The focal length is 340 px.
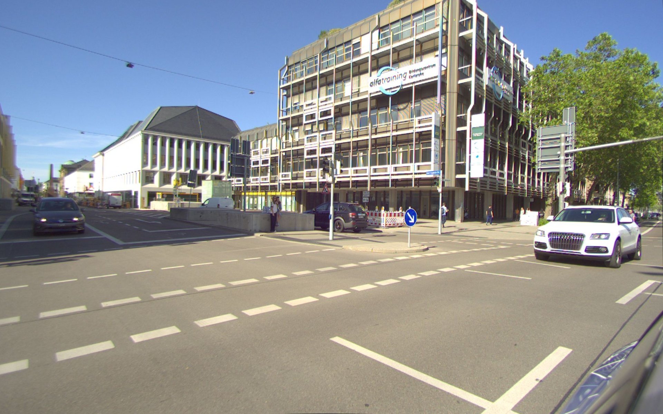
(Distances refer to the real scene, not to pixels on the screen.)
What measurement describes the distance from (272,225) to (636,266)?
42.0 feet

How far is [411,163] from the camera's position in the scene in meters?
31.1

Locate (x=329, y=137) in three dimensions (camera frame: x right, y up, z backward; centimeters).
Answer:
(34, 739, -3997)

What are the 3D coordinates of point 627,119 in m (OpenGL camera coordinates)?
(24.08, 6.45, -27.45)

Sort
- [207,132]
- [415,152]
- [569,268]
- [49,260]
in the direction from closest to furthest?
[569,268] < [49,260] < [415,152] < [207,132]

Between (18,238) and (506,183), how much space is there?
38.6 m

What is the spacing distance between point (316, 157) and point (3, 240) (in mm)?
34243

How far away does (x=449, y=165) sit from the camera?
29.8 meters

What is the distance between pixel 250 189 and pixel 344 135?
2193 centimetres

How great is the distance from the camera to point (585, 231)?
8773 mm

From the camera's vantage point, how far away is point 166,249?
10618mm

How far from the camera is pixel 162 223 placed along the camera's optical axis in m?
20.6

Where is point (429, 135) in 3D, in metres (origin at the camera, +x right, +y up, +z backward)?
(9.26, 5.87, -31.05)

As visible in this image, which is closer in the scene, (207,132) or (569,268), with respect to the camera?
(569,268)

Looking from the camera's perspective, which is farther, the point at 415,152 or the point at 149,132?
the point at 149,132

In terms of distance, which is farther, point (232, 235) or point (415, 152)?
point (415, 152)

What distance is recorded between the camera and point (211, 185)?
44.4 m

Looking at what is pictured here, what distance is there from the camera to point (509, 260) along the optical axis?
9.34 m

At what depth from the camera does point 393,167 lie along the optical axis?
1278 inches

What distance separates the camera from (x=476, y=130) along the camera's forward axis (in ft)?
94.1

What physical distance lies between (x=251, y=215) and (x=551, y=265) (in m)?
11.7

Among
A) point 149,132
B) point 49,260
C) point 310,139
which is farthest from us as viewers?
point 149,132

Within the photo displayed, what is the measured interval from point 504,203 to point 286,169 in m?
30.7
